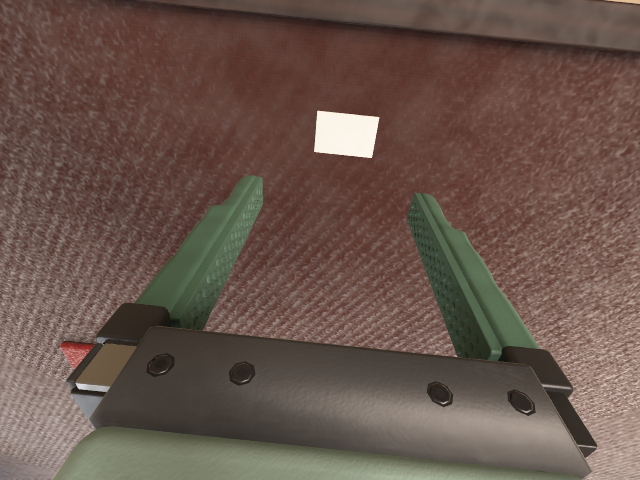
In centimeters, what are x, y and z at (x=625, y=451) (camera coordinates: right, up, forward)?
(61.1, -42.3, 60.4)

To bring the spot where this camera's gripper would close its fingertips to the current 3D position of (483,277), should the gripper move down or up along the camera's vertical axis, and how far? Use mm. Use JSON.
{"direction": "down", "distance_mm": 36}

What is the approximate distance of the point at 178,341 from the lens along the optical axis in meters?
0.061

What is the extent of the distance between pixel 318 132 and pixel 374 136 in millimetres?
56

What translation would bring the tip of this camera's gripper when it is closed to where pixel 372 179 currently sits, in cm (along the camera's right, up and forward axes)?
(4.8, 4.2, 15.9)

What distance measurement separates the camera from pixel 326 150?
0.310 m

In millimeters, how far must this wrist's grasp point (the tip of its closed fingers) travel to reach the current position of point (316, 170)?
166

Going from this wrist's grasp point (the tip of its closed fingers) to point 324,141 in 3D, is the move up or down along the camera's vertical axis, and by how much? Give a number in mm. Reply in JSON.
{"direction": "up", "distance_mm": 77}

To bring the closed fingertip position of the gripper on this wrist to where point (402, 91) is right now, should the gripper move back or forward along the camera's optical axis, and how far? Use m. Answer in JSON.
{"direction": "forward", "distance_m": 0.111}

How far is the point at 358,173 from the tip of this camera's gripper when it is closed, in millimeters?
167

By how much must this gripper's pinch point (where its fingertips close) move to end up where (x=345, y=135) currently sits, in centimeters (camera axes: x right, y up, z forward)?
(1.6, 8.1, 13.4)

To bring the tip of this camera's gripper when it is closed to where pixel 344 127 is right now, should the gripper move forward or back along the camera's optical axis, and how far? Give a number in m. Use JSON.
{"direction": "forward", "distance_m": 0.130}

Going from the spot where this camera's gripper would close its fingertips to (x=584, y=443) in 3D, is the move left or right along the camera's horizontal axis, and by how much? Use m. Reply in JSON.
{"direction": "right", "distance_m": 0.045}

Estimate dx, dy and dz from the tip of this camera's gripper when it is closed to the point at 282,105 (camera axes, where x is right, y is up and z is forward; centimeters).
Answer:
(-4.5, 10.6, 12.4)

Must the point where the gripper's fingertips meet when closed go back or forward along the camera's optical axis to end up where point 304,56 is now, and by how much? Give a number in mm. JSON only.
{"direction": "forward", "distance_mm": 101}

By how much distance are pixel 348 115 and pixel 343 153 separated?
0.121ft

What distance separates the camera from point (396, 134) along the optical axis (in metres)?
0.299

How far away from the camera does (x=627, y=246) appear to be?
35.2 cm

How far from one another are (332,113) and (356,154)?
0.047m

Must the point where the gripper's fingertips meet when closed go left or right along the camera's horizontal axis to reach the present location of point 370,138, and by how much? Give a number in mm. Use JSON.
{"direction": "right", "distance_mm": 41}
